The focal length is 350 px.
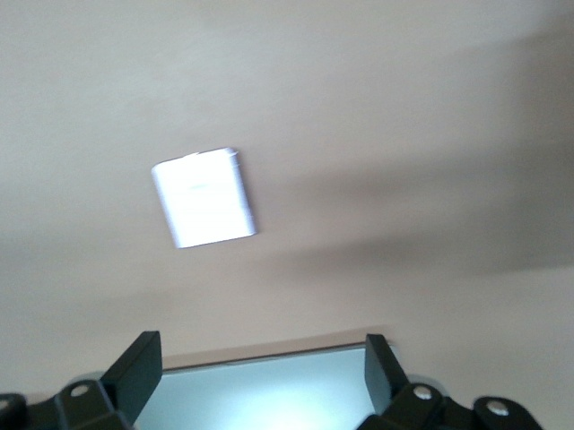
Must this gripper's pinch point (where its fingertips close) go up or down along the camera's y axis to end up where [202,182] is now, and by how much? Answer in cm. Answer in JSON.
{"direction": "up", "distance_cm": 9.2}

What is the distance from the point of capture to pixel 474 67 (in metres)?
0.30

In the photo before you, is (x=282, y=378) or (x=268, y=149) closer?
(x=268, y=149)

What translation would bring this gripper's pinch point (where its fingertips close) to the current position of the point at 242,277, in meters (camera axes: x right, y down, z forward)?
(-0.037, 0.003, 0.193)

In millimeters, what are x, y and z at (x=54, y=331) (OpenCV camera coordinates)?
(-261, 129, 382)

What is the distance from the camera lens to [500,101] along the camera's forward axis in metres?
0.30

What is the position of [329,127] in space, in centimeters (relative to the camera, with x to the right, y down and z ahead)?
(3.7, -8.1, 31.6)

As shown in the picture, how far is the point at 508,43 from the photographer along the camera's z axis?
0.29 metres

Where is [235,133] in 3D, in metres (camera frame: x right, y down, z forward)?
(-0.050, -0.076, 0.320)

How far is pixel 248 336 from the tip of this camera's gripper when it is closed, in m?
0.22

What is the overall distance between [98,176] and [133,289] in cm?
12.2

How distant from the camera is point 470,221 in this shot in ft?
1.09

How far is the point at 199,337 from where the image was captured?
377 mm

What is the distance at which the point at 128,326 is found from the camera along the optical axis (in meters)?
0.38

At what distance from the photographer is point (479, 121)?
310mm

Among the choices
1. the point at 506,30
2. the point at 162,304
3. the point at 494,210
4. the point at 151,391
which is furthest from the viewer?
the point at 162,304

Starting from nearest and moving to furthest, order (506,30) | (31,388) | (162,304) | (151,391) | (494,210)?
(151,391) < (506,30) < (494,210) < (162,304) < (31,388)

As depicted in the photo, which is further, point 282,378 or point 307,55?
point 282,378

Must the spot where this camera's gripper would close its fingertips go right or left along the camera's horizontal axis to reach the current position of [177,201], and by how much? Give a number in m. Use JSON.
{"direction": "left", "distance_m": 0.099}

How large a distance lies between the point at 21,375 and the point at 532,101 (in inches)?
23.85

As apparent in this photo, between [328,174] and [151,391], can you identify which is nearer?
[151,391]

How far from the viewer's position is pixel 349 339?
370mm

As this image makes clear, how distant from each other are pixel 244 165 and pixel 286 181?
42 millimetres

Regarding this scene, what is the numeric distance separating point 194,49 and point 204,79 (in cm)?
2.6

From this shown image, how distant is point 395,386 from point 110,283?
0.34m

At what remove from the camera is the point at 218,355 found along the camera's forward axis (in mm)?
381

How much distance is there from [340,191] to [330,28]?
14.3 centimetres
